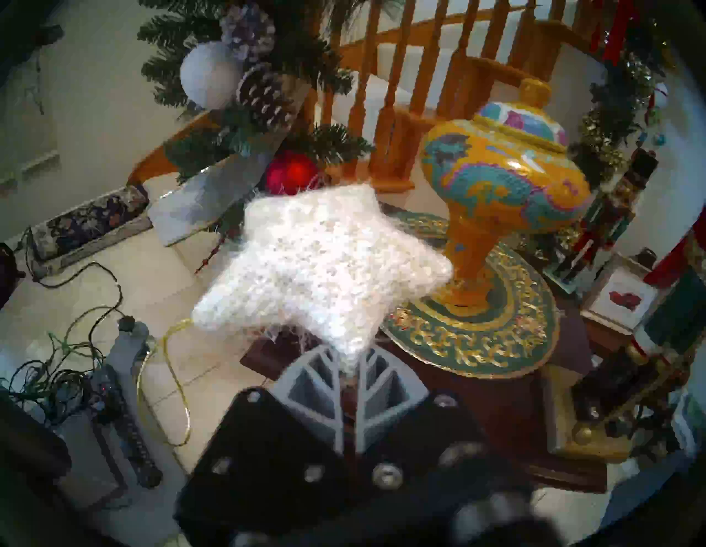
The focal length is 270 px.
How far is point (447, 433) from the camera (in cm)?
6.3
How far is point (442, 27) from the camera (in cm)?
64.0
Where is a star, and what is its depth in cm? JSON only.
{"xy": [325, 263], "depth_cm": 11.2}
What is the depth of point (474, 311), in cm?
27.2
